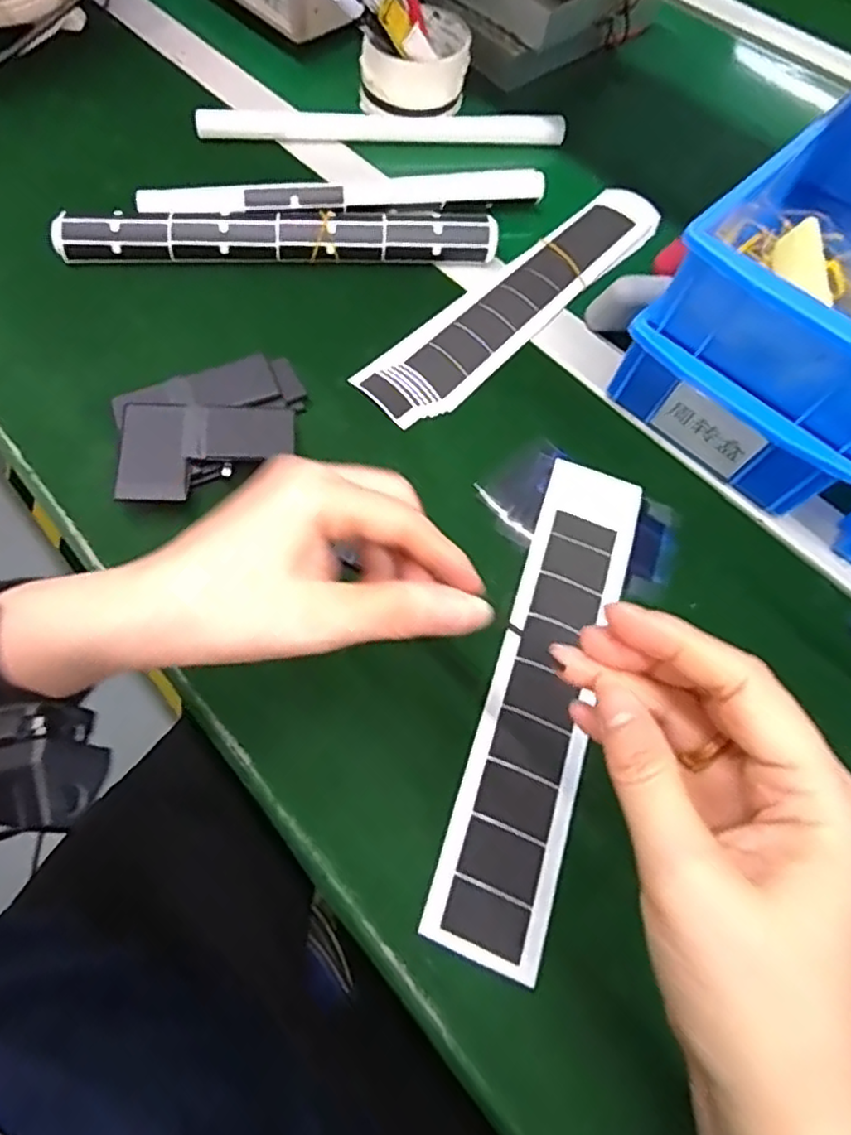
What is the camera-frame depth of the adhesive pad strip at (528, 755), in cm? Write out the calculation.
Edge pixels: (598, 472), (475, 961)
True size across the view: about 25.1 cm
Apparent size = sqrt((598 - 475)^2 + (961 - 472)^2) = 504 px
Focal length: about 660 px
Depth = focal length * true size / apparent size = 660 * 25.1 / 504 = 32.9 cm
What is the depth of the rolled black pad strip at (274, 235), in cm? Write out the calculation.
Edge pixels: (50, 238), (498, 238)
True size across the view: about 30.7 cm
Apparent size = 498 - 50 = 448 px
Depth = focal length * true size / apparent size = 660 * 30.7 / 448 = 45.2 cm
